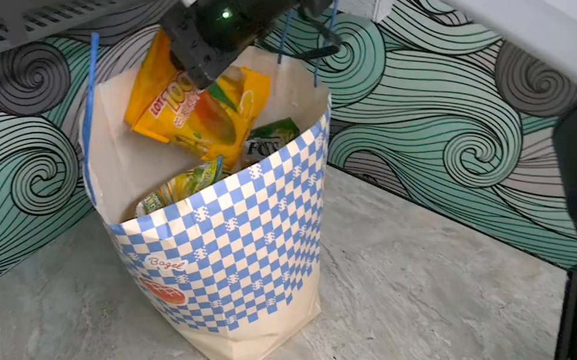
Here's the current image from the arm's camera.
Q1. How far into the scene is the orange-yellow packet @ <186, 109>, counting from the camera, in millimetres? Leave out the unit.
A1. 448

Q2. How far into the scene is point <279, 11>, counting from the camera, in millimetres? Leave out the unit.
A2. 325

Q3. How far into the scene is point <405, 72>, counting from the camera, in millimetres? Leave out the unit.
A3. 759

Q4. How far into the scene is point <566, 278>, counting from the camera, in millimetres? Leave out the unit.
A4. 669

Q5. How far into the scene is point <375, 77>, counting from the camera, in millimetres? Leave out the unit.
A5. 791

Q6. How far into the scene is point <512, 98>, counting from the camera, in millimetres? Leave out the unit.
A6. 689

